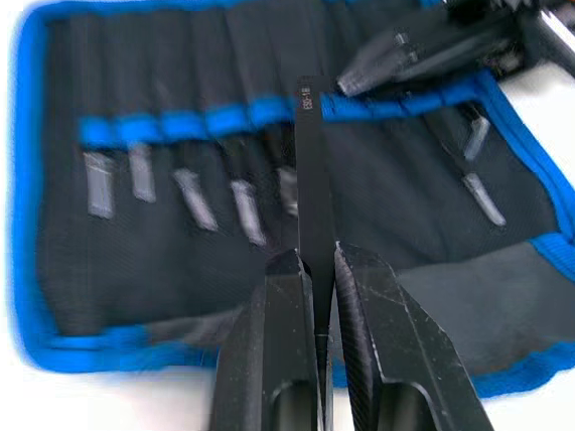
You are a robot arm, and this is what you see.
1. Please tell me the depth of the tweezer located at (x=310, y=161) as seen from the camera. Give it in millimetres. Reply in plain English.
From where the picture was taken, the tweezer located at (x=310, y=161) is about 116 millimeters away.
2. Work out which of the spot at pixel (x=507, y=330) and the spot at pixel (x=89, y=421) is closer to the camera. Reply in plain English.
Of the spot at pixel (x=507, y=330) and the spot at pixel (x=89, y=421), the lower depth value goes to the spot at pixel (x=89, y=421).
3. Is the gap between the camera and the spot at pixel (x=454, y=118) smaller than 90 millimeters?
No
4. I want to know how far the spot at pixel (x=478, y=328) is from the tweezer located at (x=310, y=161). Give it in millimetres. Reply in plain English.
distance from the spot at pixel (x=478, y=328) to the tweezer located at (x=310, y=161) is roughly 90 millimeters
